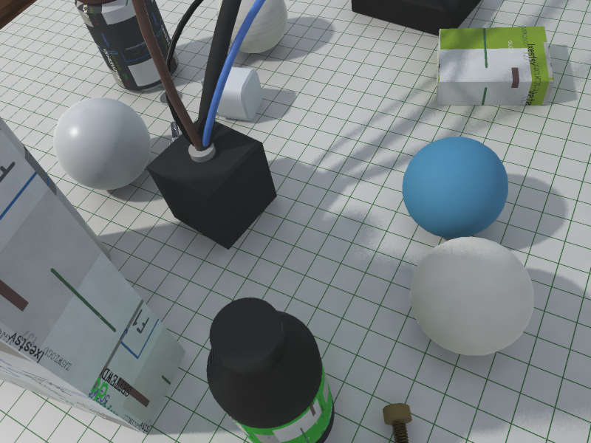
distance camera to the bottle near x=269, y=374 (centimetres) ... 21.5
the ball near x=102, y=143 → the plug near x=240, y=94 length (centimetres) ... 11.8
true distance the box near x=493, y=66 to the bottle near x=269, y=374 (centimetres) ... 32.2
